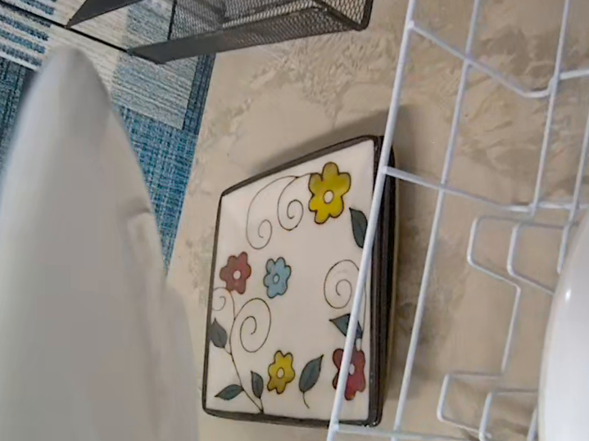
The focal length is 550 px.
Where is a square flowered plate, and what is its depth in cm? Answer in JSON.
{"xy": [293, 232], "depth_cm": 50.0}
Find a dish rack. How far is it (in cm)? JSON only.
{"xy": [479, 427], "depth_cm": 37.4}
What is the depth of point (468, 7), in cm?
44.2
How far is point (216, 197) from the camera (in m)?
0.67
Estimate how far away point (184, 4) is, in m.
0.62
